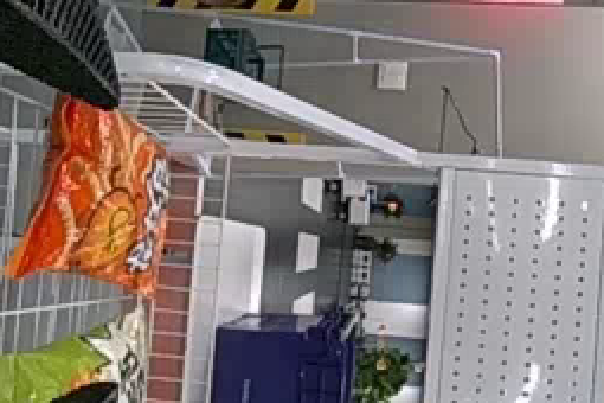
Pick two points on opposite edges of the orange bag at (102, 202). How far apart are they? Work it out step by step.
Real size ≈ 13.4 cm
Opposite edges: (81, 271), (128, 119)
Size in pixels = sqrt((128 - 81)^2 + (271 - 119)^2) = 159 px
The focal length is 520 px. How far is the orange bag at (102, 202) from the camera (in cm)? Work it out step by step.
Distance = focal length * real size / size in pixels = 520 * 13.4 / 159 = 43.8 cm
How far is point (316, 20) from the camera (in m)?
2.288
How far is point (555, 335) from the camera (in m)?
0.546
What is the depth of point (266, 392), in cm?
123.6
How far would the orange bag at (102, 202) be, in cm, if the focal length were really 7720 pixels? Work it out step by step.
Distance = focal length * real size / size in pixels = 7720 * 13.4 / 159 = 650.6 cm
